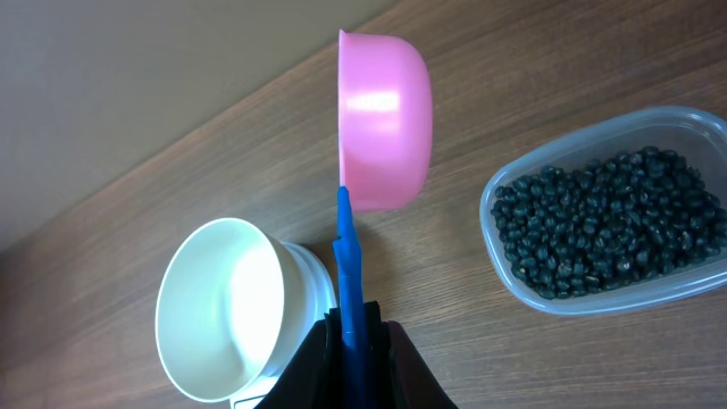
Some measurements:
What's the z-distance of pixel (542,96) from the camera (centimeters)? Maybe 35.3 centimeters.
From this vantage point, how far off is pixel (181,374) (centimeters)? That's 35.2 centimeters.
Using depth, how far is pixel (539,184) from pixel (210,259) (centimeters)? They're about 33.0 centimeters apart.
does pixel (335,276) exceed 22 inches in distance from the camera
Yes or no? No
